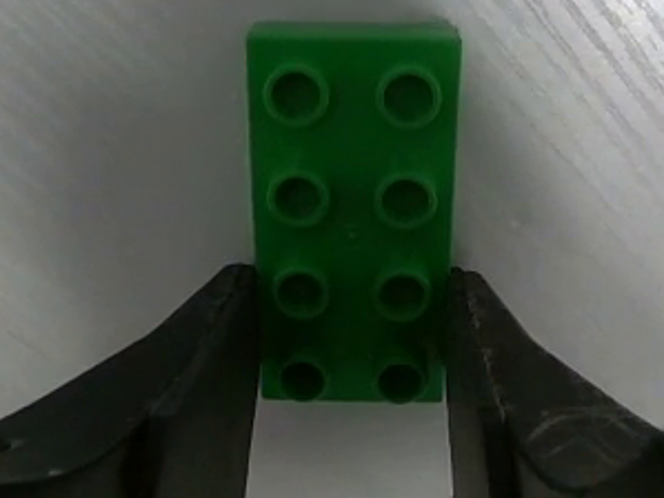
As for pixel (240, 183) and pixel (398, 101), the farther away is pixel (240, 183).
